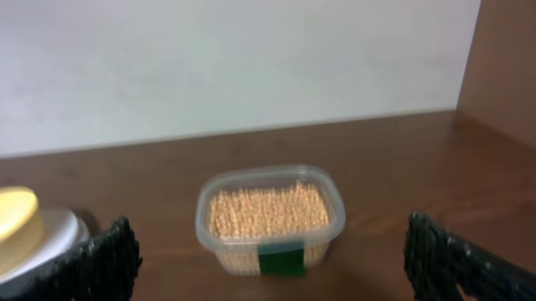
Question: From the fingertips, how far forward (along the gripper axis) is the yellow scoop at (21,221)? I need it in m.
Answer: around 0.157 m

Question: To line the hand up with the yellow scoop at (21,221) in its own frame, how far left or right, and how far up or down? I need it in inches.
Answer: 10.4 in to the left, 4.7 in down

